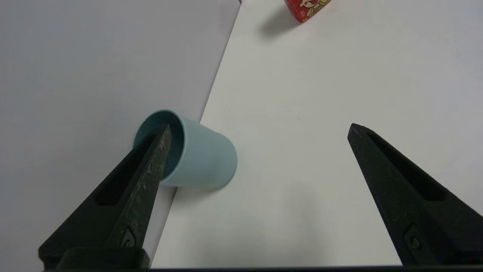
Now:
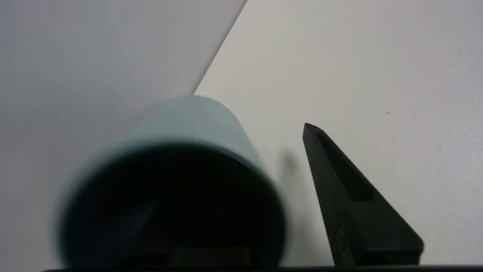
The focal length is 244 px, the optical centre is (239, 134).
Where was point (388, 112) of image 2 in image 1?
[306, 120]
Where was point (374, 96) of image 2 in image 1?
[298, 112]
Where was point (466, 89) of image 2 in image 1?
[340, 101]
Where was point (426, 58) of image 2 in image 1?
[321, 87]
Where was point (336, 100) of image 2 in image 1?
[280, 117]
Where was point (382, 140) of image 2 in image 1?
[305, 135]
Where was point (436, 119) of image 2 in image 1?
[328, 119]
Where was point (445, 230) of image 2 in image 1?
[337, 175]
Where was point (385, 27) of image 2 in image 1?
[300, 70]
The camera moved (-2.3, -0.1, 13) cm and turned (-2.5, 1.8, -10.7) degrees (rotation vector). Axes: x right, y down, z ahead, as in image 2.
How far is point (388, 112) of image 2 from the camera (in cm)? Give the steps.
In image 1: (306, 120)
Lens distortion: small
Corrected for the turn = (306, 120) rotated by (2.5, -1.8, 10.7) degrees = (300, 121)
Shift in x = 300 − 388 = -88 px
Pixels from centre = 300 − 239 = 61 px
Depth = (focal length × move right − pixels from centre × move ahead) / shift = (244 × (-2.3) − 61 × 13) / (-88) = (-561.2 − 793) / (-88) = -1354.2 / (-88) = 15.4 cm
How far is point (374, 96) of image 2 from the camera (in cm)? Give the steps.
In image 1: (298, 112)
Lens distortion: small
Corrected for the turn = (298, 112) rotated by (2.5, -1.8, 10.7) degrees = (294, 112)
Shift in x = 294 − 374 = -80 px
Pixels from centre = 294 − 239 = 55 px
Depth = (focal length × move right − pixels from centre × move ahead) / shift = (244 × (-2.3) − 55 × 13) / (-80) = (-561.2 − 715) / (-80) = -1276.2 / (-80) = 16.0 cm
